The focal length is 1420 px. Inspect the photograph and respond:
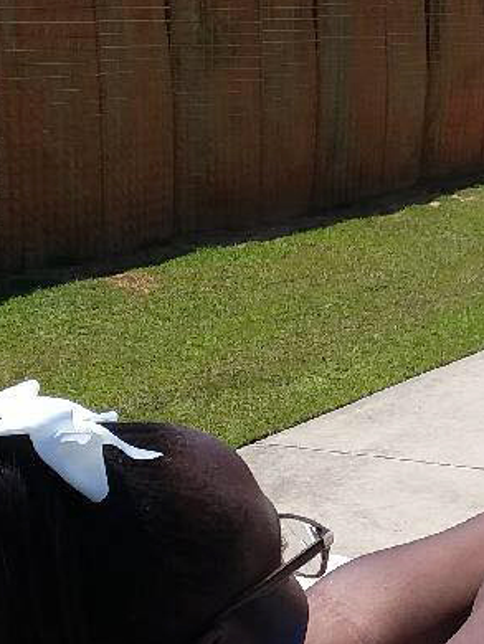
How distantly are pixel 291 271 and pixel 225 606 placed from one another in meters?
8.38

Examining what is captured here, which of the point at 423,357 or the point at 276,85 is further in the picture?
the point at 276,85

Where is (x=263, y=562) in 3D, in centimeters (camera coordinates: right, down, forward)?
(2, 20, 116)

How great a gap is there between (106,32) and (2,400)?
29.5 feet

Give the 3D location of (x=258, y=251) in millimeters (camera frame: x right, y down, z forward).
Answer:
(121, -488, 10101)

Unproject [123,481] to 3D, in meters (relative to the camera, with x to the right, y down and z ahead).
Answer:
(-0.09, 0.12, 1.08)

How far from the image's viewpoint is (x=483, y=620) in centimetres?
132

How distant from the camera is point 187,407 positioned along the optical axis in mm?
6423

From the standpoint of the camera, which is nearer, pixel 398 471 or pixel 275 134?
pixel 398 471

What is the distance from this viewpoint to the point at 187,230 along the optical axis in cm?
1077

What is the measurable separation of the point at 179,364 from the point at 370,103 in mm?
5598

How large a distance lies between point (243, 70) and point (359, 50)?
1480 millimetres

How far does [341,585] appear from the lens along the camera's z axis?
6.00 ft

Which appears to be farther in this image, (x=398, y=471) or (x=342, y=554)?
(x=398, y=471)

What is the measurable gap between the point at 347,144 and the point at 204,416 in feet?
20.2

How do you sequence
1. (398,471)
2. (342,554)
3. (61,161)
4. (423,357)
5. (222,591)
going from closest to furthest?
(222,591)
(342,554)
(398,471)
(423,357)
(61,161)

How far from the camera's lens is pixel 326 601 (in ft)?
5.87

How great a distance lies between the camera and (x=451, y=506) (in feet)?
16.6

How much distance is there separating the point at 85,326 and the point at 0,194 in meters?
1.67

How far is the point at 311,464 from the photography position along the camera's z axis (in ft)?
18.4

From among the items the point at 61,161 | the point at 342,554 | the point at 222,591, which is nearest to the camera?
the point at 222,591

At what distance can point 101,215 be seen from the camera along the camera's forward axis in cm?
1000

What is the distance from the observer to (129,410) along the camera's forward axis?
6.32 meters
